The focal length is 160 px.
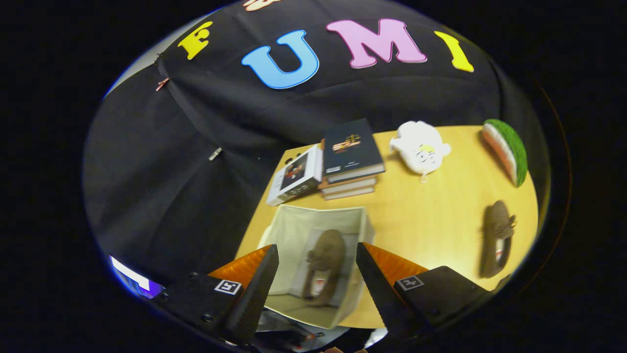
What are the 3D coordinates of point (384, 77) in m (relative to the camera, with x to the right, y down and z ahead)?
(0.284, -0.514, 0.494)

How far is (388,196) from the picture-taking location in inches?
17.75

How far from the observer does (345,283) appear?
31.3 centimetres

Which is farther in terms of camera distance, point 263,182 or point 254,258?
point 263,182

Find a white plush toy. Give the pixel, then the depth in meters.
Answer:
(420, 147), 0.388 meters

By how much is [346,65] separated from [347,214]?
2.134 feet

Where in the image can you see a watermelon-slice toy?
(507, 149)

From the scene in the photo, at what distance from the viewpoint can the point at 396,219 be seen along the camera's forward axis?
0.39 meters

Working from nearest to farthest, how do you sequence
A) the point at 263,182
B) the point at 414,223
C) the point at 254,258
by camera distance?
1. the point at 254,258
2. the point at 414,223
3. the point at 263,182

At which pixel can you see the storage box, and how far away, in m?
[319, 235], 0.427 m

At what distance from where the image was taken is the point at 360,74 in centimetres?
51.0

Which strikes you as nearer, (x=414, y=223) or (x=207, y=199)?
(x=414, y=223)

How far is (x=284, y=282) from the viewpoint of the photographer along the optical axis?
33.3 cm

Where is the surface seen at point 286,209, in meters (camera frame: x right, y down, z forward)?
(-0.067, 0.067, 0.341)

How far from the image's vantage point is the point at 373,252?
0.12 meters

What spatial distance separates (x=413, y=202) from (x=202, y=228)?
1.01 meters

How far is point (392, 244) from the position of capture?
345 millimetres

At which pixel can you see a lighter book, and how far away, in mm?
(296, 176), 530 mm

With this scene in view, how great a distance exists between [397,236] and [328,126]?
25.34 inches

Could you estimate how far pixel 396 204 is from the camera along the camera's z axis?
0.42 metres

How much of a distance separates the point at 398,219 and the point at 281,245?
310 mm
